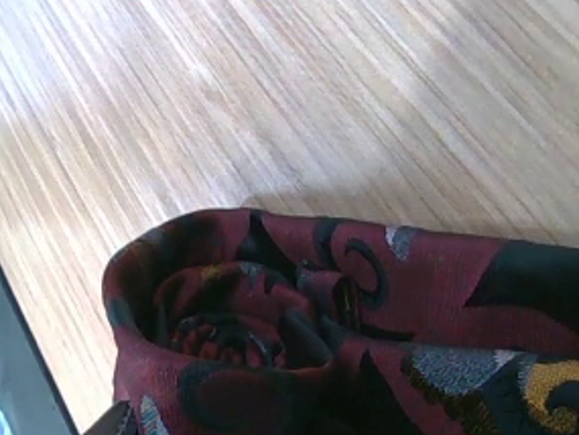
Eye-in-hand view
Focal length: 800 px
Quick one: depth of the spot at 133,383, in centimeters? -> 11.8
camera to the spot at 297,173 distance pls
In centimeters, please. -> 15.4
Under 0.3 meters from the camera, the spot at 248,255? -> yes
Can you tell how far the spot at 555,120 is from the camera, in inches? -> 4.1
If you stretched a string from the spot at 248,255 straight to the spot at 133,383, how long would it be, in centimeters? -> 4.1
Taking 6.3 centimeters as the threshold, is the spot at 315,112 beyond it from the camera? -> yes
